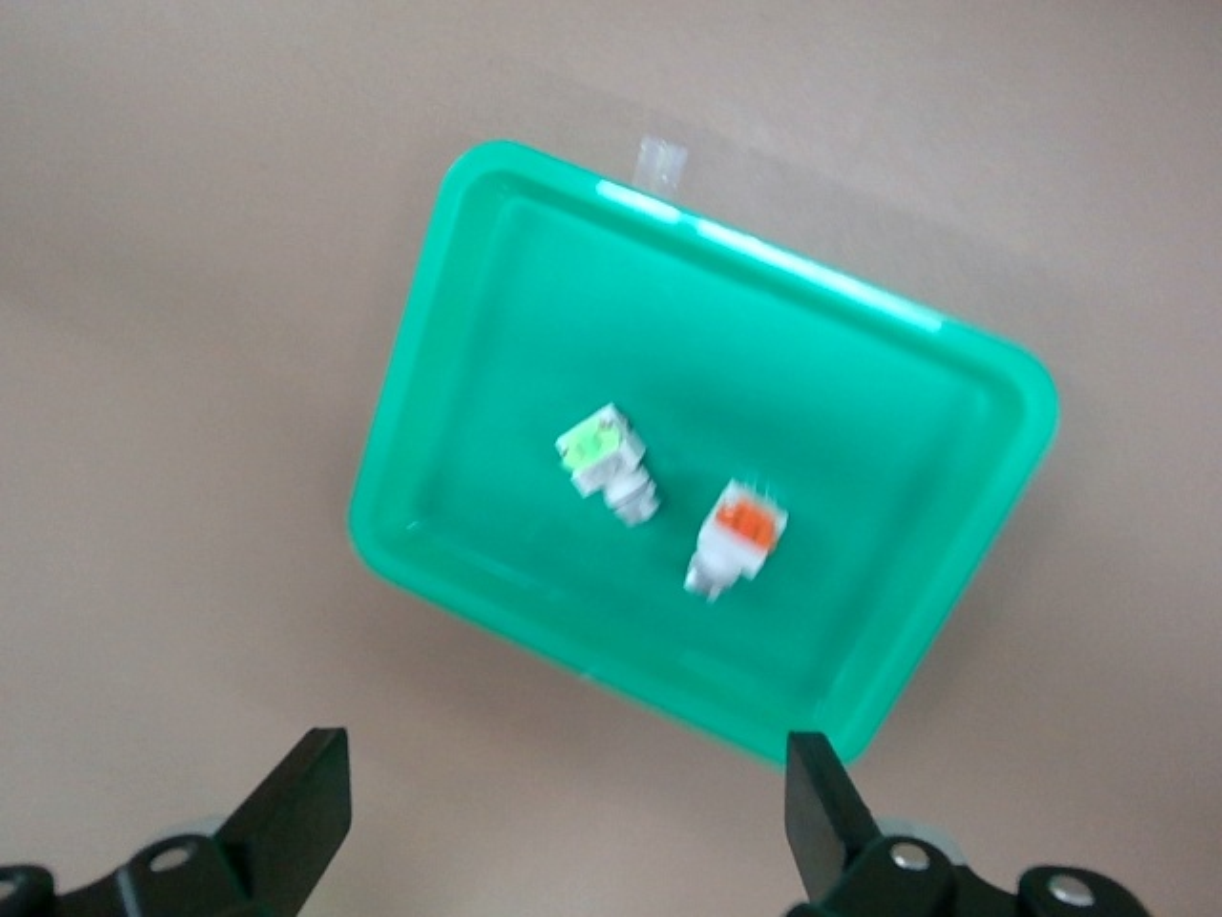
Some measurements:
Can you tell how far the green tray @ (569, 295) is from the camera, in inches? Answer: 16.3 in
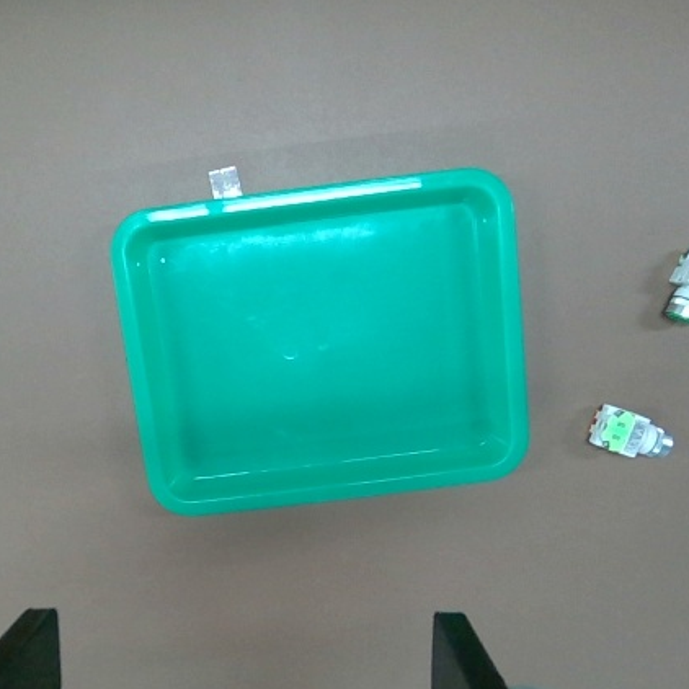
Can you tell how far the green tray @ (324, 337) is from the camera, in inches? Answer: 22.0 in
